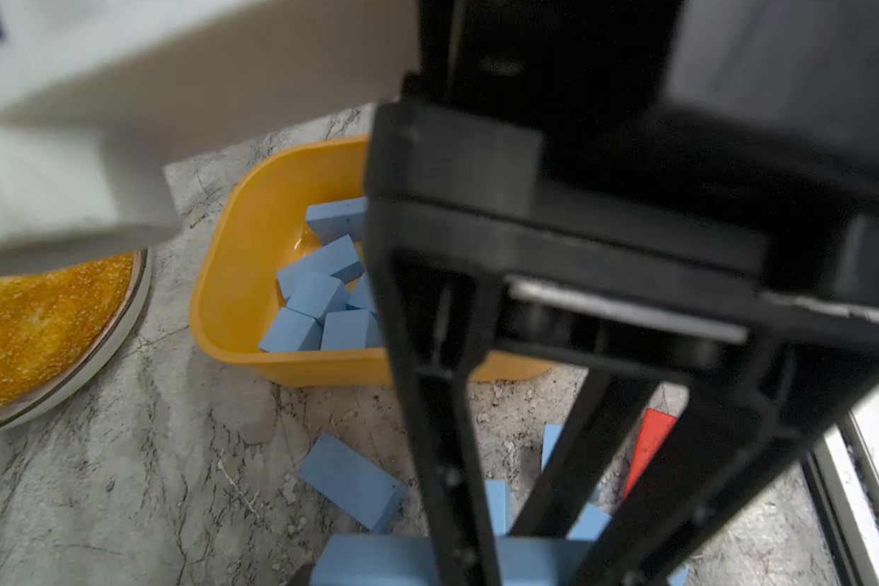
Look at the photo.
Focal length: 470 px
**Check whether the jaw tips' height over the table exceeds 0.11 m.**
yes

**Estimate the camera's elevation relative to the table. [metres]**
about 0.266 m

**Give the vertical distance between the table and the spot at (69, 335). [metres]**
about 0.029 m

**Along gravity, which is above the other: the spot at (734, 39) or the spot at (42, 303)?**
the spot at (734, 39)

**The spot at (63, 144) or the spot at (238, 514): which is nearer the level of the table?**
the spot at (238, 514)

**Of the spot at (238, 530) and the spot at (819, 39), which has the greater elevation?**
the spot at (819, 39)

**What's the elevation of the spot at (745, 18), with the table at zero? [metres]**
about 0.240 m

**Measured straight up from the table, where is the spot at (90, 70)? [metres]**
about 0.241 m

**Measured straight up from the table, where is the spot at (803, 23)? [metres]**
about 0.239 m

